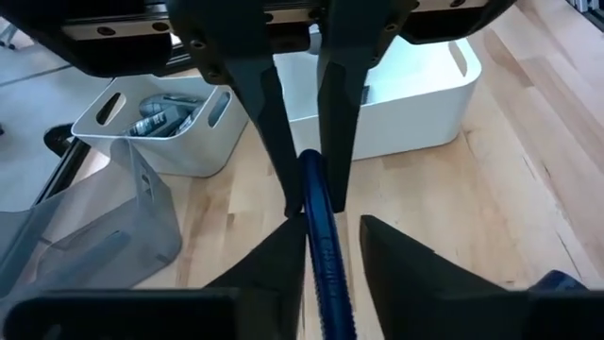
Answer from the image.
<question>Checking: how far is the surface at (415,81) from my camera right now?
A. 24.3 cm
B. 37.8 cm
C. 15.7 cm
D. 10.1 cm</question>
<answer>B</answer>
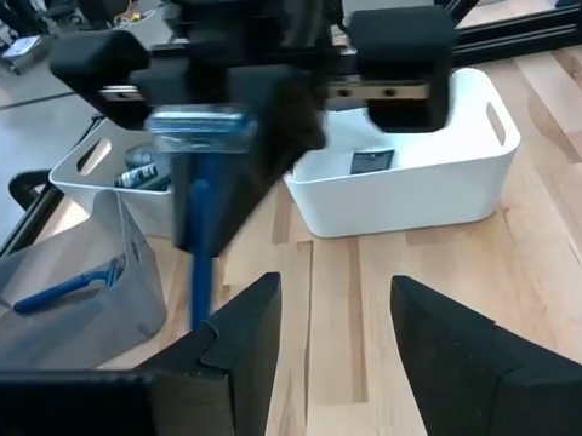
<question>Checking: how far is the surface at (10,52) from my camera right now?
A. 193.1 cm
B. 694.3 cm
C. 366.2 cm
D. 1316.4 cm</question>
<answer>C</answer>
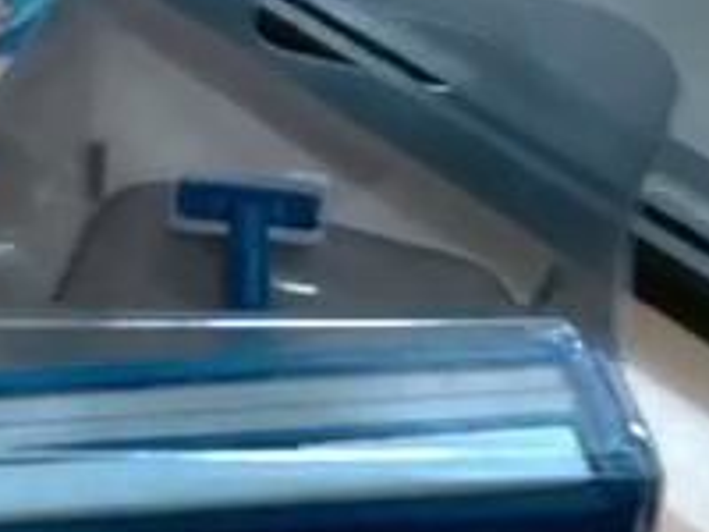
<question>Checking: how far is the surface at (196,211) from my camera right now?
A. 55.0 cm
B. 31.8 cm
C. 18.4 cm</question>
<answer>B</answer>
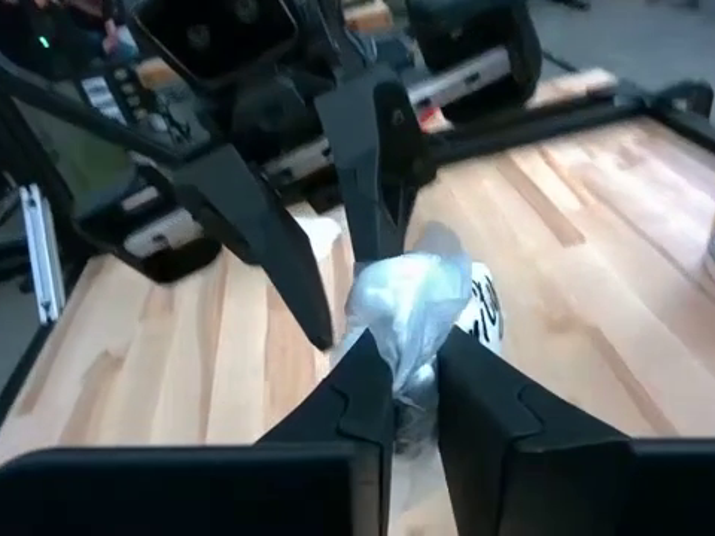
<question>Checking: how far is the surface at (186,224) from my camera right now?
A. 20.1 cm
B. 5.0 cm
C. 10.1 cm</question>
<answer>A</answer>
